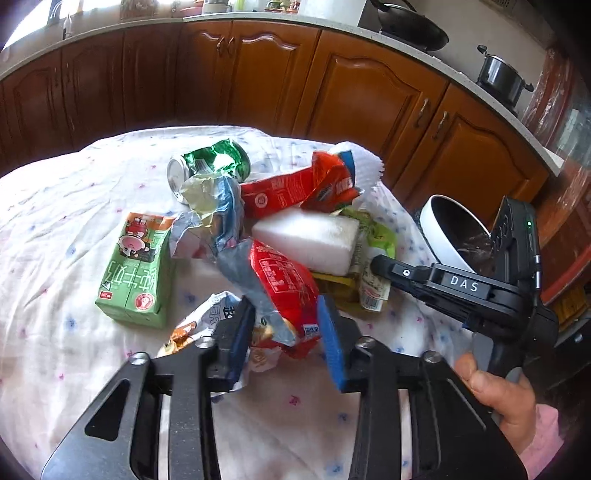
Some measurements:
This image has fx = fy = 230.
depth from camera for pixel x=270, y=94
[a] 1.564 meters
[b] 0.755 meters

b

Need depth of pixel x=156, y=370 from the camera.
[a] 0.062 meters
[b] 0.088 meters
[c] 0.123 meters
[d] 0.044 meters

a

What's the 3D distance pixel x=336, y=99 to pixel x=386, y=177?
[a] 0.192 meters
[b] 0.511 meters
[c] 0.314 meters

c

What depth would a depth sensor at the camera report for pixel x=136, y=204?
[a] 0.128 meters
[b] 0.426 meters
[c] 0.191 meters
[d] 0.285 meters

c

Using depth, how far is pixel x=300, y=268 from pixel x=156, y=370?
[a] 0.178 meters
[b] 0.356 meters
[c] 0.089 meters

c

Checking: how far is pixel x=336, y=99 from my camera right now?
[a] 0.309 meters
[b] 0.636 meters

b

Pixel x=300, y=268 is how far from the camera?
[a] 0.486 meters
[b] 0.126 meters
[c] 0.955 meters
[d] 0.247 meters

b

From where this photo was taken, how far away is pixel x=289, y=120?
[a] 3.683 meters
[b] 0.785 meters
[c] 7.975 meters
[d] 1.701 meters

b

